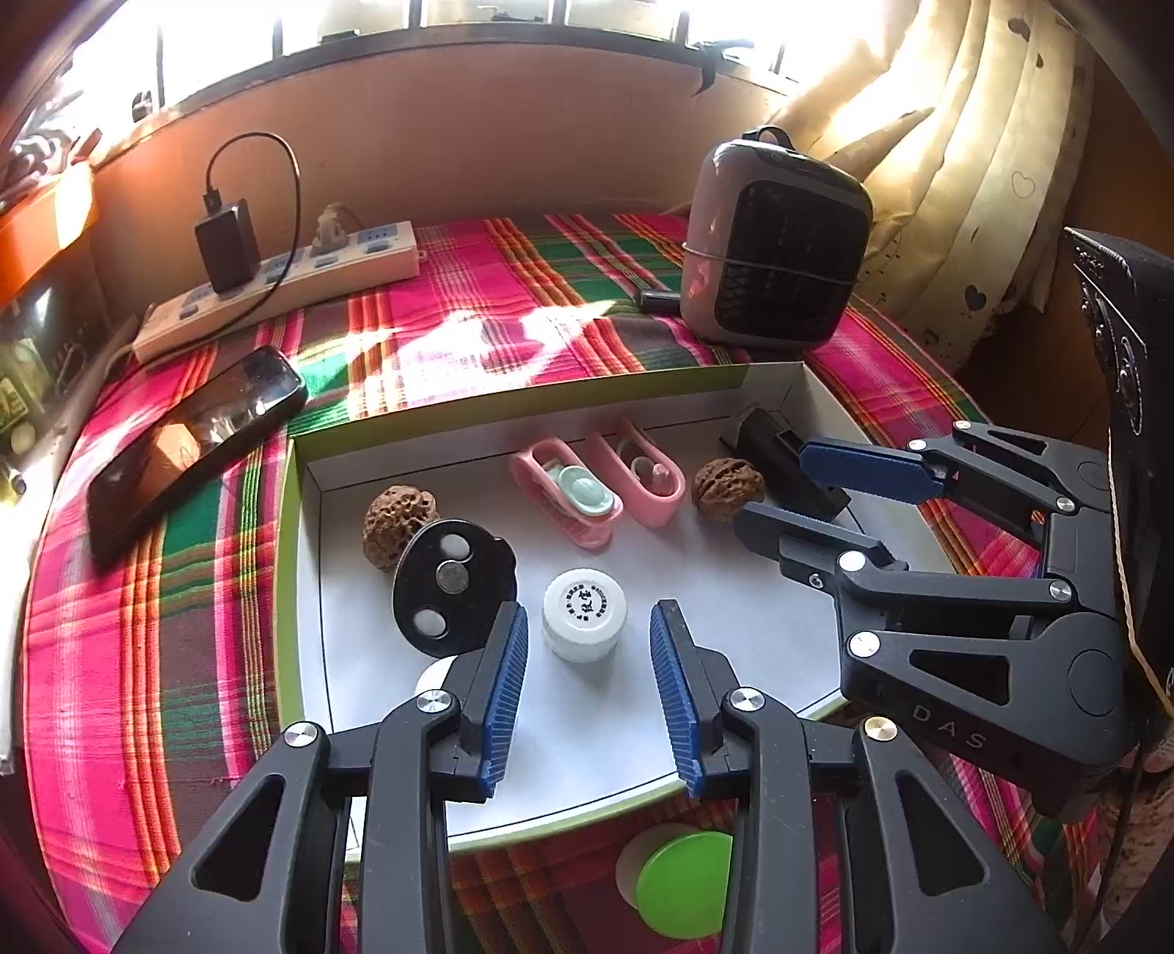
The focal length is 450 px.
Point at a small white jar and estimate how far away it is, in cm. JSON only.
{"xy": [585, 615], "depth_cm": 13.6}
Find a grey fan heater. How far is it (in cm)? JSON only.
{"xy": [773, 243], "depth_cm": 20.7}
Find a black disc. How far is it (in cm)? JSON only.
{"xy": [451, 587], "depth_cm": 12.9}
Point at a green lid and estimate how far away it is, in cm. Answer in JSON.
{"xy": [682, 881], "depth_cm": 8.2}
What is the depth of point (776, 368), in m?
0.206
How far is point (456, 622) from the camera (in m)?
0.134
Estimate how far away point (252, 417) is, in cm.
18.2
